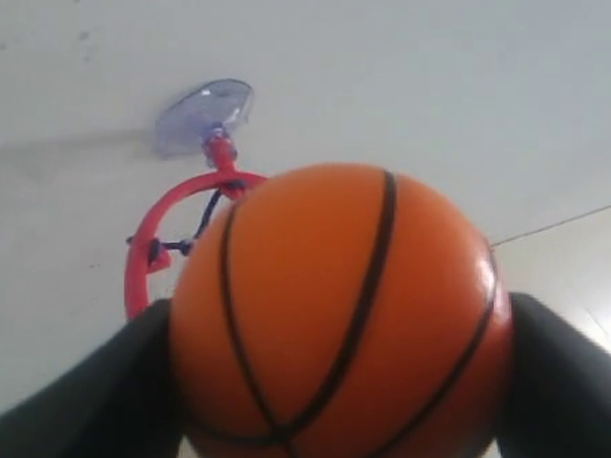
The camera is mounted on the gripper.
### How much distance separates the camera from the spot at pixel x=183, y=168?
25.6 centimeters

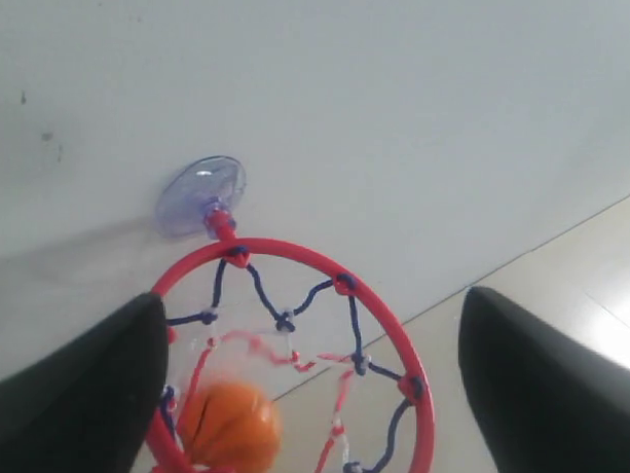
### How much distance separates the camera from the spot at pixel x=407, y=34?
20.7 centimeters

